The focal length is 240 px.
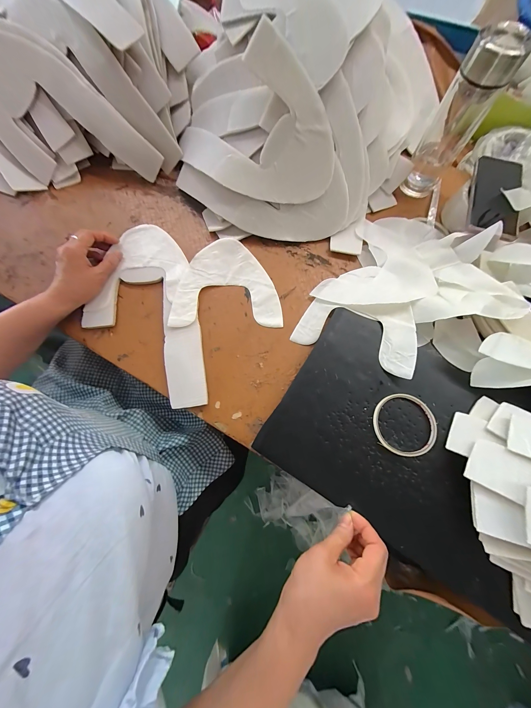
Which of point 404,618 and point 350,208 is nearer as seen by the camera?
point 350,208

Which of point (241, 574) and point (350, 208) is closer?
point (350, 208)

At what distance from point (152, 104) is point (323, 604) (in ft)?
2.506

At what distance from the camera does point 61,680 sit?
5.05 inches

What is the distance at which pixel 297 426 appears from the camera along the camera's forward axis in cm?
34.4

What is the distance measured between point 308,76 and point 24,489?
554mm

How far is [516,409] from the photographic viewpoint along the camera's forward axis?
12.89 inches

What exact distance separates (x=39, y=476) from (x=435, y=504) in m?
0.431

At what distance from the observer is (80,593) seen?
0.499 feet

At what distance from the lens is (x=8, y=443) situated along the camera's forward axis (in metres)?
0.188

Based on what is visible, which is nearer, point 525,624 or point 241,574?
point 525,624

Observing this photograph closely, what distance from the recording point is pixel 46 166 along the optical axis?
1.504 feet

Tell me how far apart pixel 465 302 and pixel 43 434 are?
518 mm

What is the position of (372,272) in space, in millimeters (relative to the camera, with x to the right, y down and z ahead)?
(181, -138, 406)

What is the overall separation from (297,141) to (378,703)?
1.545m

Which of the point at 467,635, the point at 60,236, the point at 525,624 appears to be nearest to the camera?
the point at 525,624

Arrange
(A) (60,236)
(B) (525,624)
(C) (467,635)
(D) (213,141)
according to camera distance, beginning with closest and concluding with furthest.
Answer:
1. (B) (525,624)
2. (D) (213,141)
3. (A) (60,236)
4. (C) (467,635)

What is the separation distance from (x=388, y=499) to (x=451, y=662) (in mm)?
1042

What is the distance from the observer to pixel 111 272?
1.337 ft

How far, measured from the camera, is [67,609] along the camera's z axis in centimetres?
14.4

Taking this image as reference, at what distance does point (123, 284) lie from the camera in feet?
1.390

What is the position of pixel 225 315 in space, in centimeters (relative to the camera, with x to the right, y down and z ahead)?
(-6.9, -6.6, 41.3)

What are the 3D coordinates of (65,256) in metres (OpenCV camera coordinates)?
(-0.305, -0.149, 0.367)
